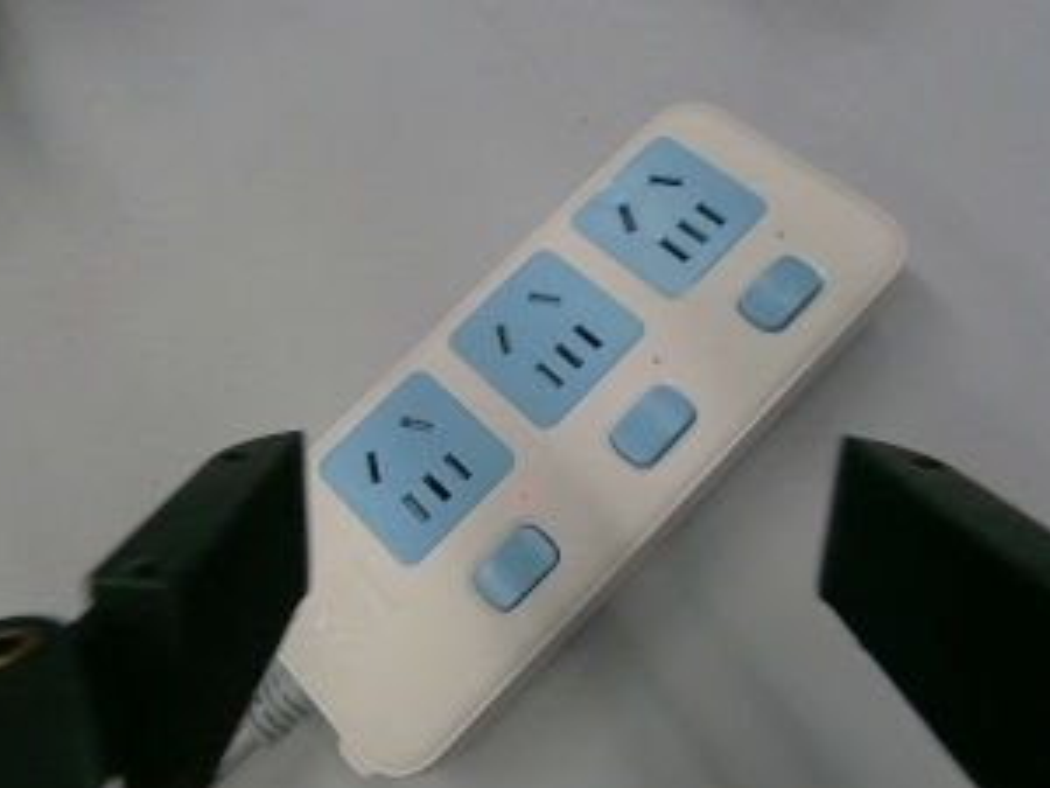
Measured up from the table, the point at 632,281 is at 2.9 cm.
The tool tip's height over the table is 8.1 cm.
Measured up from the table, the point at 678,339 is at 2.9 cm.
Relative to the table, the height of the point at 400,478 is 2.9 cm.
